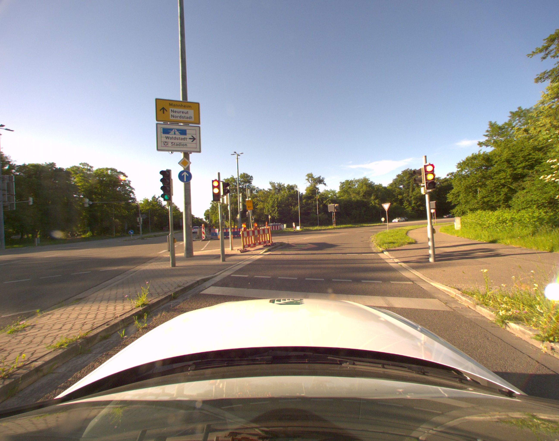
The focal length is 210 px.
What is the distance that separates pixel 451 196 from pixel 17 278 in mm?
33355

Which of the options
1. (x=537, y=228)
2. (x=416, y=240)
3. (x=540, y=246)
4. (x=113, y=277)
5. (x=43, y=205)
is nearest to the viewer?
(x=113, y=277)

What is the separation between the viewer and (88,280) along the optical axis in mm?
6227

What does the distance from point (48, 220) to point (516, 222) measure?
67001 mm

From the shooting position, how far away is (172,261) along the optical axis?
907 cm

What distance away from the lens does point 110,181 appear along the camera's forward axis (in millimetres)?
57757

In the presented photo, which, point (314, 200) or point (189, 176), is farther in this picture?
point (314, 200)

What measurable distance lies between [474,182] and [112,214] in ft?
258

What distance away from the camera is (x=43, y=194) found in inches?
1555

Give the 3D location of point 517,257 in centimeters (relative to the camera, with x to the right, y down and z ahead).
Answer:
(719, 115, 643)

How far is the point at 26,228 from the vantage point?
36.7 m

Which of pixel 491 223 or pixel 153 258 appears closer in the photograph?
pixel 153 258

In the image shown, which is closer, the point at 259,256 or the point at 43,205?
the point at 259,256

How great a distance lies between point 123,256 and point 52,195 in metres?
51.0

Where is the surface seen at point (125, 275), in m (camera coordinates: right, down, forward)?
(-5.04, 1.78, 6.67)

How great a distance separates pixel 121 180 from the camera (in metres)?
67.7

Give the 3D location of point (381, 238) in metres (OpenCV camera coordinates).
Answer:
(6.20, 1.19, 13.24)

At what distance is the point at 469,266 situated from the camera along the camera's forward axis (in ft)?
19.2

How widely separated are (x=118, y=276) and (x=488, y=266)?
10860 mm

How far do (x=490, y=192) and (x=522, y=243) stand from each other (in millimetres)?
16742

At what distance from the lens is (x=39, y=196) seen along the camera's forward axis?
3988cm

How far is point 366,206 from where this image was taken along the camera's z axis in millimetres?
74415

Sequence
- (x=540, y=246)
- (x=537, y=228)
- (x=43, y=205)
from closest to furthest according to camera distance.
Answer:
(x=540, y=246), (x=537, y=228), (x=43, y=205)
